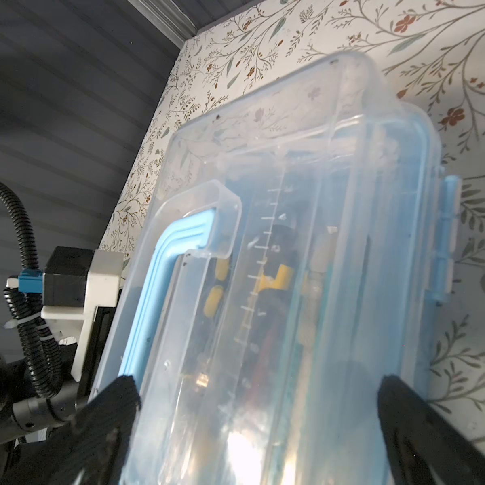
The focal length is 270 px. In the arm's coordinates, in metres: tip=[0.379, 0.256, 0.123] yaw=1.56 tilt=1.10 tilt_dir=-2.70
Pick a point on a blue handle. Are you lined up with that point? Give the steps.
Blue handle: at (187, 235)
Going straight down, the gripper lands at: (373, 385)
Error right in the image ≈ -0.066 m
Error up in the image ≈ 0.083 m
Image right, in the arm's axes = (cos(yaw), sin(yaw)) = (cos(1.56), sin(1.56)) = (0.011, 1.000)
Image up, in the arm's axes = (-sin(yaw), cos(yaw)) = (-1.000, 0.011)
Move = error right × image right + error up × image up = -0.066 × (0.011, 1.000) + 0.083 × (-1.000, 0.011) = (-0.084, -0.065) m
Goal = tip + move = (0.379, 0.256) + (-0.084, -0.065) = (0.295, 0.191) m
Distance to move = √((-0.084)² + (-0.065)²) = 0.106 m
Lined up (within 0.02 m)? 0.106 ≥ 0.02, so no
